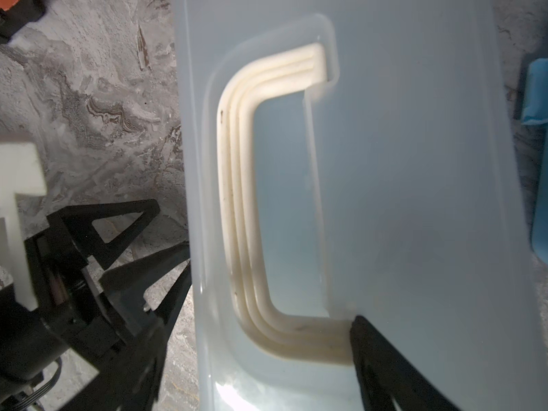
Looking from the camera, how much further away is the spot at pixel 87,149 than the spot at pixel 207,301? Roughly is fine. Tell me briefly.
That's about 5 inches.

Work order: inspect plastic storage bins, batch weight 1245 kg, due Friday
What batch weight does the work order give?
The work order gives a batch weight of 1245 kg.

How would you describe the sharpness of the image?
Somewhat soft and slightly blurry

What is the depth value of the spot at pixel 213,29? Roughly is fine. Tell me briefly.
Around 4 inches.

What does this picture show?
A cloudy, translucent plastic item with a ridged white handle lies on a patterned surface, with black gripper parts at the left and bottom and something blue at the right edge.

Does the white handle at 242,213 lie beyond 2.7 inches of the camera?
yes

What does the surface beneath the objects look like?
It is a greyish surface with a swirling, marble-like pattern.

